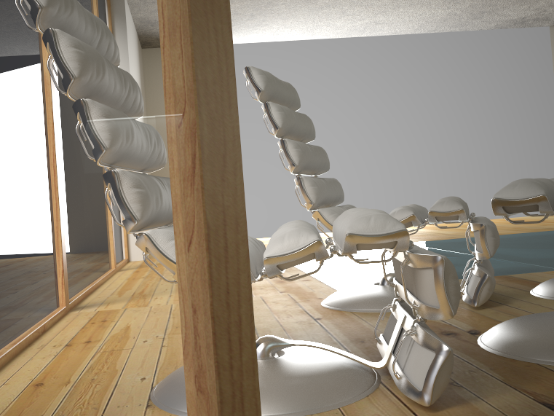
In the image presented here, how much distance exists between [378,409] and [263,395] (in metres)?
0.23

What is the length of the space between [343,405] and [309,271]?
8.39ft

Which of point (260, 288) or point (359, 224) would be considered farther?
point (260, 288)

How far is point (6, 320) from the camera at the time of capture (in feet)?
1.95

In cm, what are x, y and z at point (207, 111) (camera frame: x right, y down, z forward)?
(-9, -12, 81)

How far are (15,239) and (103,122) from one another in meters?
0.16

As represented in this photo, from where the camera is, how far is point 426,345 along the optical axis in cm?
130

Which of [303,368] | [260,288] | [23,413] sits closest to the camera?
[23,413]

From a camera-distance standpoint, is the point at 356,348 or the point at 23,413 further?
the point at 356,348

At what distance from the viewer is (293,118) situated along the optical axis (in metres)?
2.59

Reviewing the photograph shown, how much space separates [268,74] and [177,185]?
1866 mm

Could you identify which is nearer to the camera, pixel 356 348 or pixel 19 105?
pixel 19 105

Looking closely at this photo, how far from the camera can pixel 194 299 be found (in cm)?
79

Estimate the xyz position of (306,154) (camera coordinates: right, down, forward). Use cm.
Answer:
(12, -21, 254)

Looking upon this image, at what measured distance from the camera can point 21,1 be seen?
622 millimetres

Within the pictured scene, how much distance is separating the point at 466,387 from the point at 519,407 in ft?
0.51

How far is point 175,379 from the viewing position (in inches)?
29.9

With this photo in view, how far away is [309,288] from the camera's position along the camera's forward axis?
314 centimetres

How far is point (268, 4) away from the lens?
21.4ft

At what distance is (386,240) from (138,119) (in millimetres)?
675

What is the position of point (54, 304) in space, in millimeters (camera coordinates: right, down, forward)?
(-221, 96, 636)

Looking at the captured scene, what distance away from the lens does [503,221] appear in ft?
25.7

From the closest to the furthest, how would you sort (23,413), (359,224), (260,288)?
1. (23,413)
2. (359,224)
3. (260,288)
